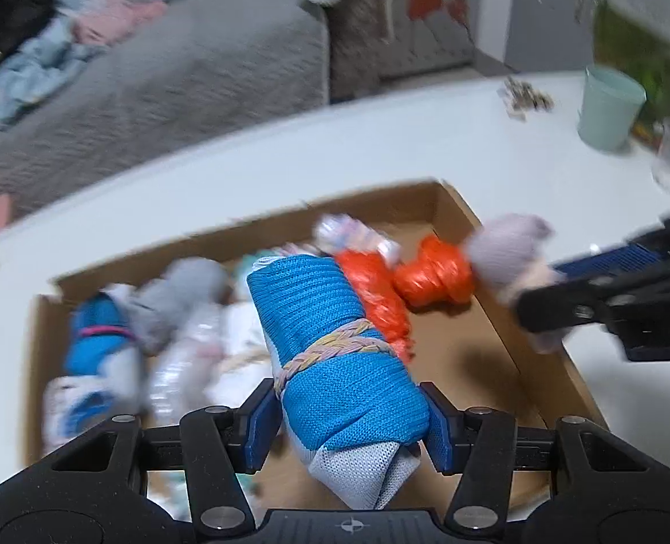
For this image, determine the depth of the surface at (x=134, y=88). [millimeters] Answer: 832 mm
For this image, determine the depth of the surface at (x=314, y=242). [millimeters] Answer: 298 mm
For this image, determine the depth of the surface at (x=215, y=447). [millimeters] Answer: 84 mm
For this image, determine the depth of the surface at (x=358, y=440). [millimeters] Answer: 112 mm
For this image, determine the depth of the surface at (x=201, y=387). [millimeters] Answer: 217 mm
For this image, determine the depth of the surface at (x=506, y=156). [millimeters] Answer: 384 mm
